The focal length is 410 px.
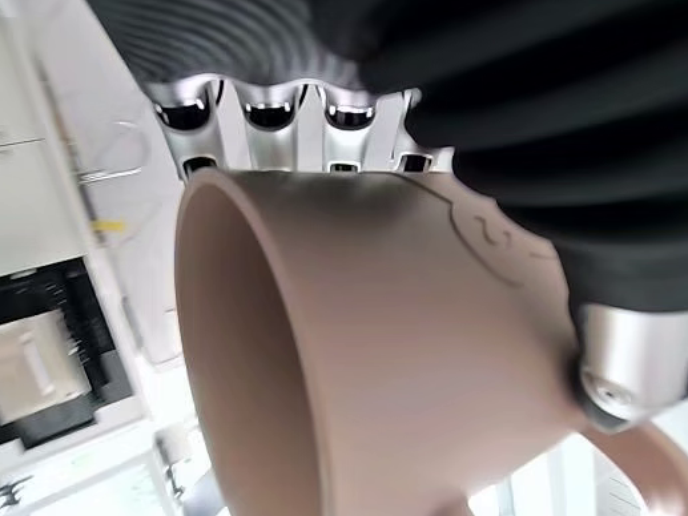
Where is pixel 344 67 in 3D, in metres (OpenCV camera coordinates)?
(0.000, -0.031, 0.072)

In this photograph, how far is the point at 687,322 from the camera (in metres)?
0.064

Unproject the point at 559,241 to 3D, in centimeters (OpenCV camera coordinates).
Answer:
(3.2, -0.2, 6.3)

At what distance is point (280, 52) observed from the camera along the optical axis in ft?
0.229

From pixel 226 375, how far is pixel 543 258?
0.348 ft

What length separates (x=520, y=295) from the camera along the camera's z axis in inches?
3.59

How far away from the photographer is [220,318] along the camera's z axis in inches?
5.59

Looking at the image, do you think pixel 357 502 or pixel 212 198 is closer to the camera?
pixel 357 502

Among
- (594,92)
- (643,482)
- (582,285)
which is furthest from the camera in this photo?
(643,482)

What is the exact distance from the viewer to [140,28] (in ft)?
0.226

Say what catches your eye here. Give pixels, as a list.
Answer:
- handle [654,511]

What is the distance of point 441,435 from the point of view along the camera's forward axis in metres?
0.073

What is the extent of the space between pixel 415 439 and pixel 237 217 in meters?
0.079

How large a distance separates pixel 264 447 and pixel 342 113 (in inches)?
4.18

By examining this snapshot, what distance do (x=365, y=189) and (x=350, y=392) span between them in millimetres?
48

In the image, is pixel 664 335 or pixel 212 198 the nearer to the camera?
pixel 664 335

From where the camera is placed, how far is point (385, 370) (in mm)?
70

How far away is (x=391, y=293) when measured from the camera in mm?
77
